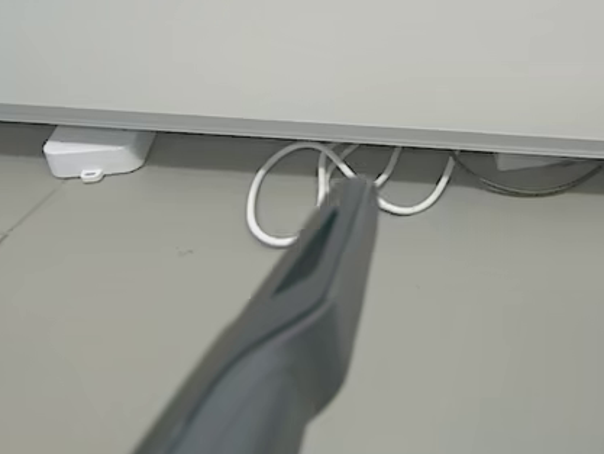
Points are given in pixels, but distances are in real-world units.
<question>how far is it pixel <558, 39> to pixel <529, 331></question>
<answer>9.7 inches</answer>
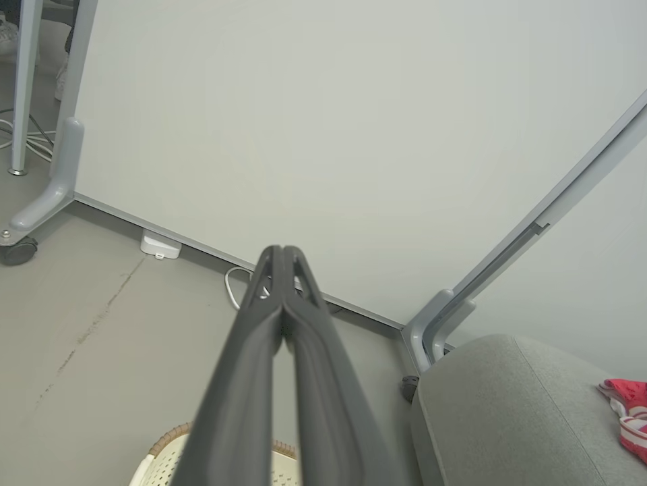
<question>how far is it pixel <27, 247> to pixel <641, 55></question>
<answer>47.7 inches</answer>
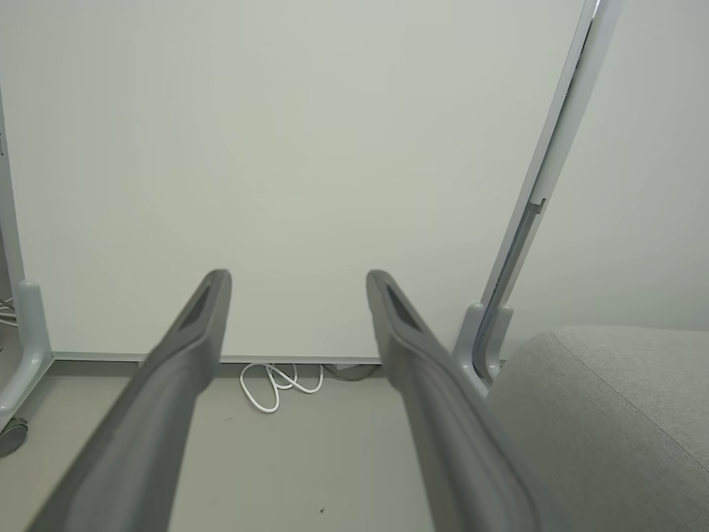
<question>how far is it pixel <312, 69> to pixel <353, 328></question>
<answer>21.4 inches</answer>
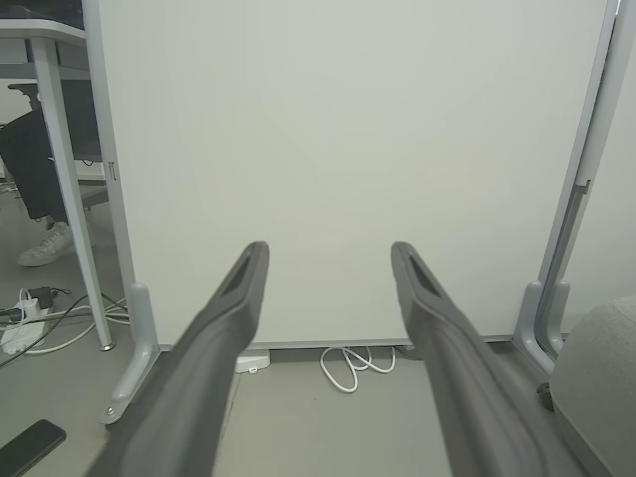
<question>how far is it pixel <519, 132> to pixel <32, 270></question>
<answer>71.7 inches</answer>
